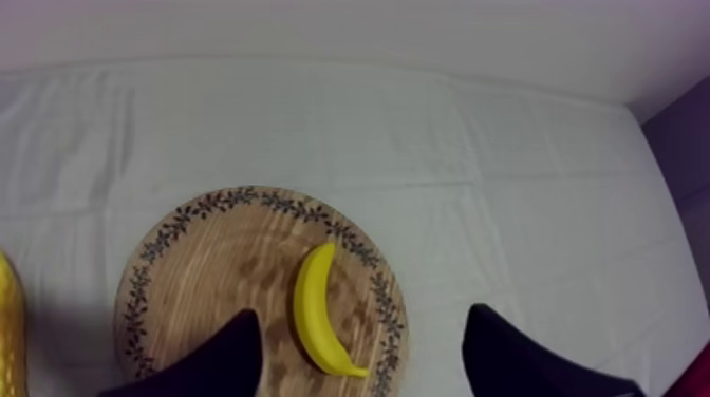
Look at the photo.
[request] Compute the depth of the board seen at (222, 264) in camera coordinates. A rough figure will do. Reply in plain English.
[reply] Depth: 45cm.
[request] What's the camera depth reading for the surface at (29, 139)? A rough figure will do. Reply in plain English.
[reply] Depth: 41cm.
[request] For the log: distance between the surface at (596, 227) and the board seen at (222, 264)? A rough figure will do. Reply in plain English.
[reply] Looks like 67cm.
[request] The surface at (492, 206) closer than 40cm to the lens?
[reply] no
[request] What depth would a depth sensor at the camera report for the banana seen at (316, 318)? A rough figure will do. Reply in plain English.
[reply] About 43cm from the camera.
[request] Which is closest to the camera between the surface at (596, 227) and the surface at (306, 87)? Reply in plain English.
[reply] The surface at (306, 87) sits closer.
